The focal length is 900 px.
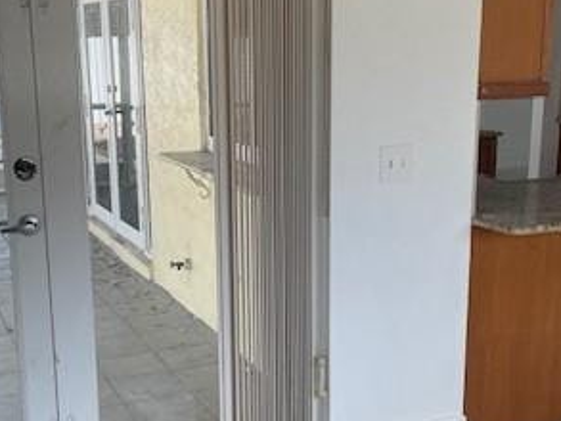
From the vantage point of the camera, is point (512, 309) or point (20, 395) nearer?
point (20, 395)

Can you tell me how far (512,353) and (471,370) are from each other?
0.64 feet

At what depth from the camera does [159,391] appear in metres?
3.12

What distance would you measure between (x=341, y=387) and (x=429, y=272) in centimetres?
52

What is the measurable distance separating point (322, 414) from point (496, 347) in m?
0.76

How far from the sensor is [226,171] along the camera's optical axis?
2.92 m

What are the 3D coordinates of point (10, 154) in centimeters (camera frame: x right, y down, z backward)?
(-81, -17, -269)

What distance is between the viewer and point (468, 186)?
3.23 m

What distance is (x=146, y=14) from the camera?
2.85 metres

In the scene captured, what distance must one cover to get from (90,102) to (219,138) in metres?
0.42

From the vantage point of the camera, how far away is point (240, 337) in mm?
3021

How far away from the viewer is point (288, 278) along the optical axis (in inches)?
120

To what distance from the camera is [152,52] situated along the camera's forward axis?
2.91 m

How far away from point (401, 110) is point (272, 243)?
63 centimetres

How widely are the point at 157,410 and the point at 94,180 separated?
2.83 feet

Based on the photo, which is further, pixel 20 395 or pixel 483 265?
pixel 483 265

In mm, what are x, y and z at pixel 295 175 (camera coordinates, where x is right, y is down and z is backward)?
(51, -116, -2990)

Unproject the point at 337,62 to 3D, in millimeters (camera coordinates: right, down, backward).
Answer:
(186, -479, -2944)

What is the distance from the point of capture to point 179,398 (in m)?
3.16

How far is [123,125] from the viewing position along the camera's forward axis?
115 inches

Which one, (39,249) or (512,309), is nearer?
(39,249)
